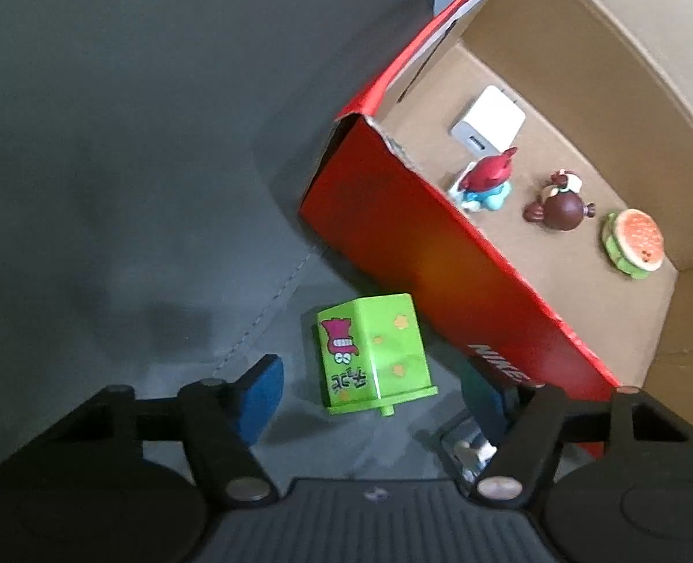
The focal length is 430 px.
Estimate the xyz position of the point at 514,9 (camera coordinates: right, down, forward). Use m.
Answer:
(0.115, -0.189, 0.241)

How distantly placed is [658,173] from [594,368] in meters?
0.221

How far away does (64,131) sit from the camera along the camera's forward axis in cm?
9.2

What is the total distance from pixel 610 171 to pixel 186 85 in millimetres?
330

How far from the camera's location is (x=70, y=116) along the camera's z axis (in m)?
0.091

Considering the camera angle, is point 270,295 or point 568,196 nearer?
point 270,295

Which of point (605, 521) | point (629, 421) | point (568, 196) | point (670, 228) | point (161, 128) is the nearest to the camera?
point (605, 521)

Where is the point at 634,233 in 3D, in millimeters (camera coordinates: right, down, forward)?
(221, -35, 278)

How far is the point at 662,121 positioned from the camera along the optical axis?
234mm

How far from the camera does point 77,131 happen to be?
0.096 m

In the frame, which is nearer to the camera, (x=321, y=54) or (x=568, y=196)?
(x=321, y=54)

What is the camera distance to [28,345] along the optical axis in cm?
11.6

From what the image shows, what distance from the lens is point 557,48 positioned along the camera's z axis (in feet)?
0.811

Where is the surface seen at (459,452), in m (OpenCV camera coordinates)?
(0.061, 0.096, 0.222)

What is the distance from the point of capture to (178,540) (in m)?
0.048

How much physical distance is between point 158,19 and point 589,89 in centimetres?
29.0

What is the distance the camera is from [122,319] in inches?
6.52

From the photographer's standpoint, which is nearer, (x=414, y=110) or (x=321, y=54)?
(x=321, y=54)

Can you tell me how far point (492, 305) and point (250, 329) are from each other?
0.119 metres

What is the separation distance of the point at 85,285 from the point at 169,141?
5.9 centimetres

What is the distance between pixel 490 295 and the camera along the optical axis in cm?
16.6

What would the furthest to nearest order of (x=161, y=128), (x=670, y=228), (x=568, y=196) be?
(x=670, y=228) → (x=568, y=196) → (x=161, y=128)

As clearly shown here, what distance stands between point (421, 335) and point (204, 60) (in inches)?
7.26
